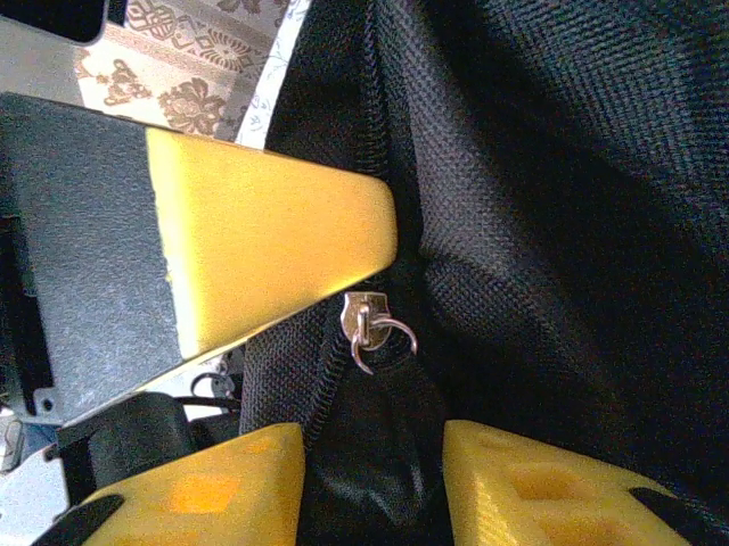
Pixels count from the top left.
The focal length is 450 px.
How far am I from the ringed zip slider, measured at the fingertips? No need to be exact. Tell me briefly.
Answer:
Close to 1 in.
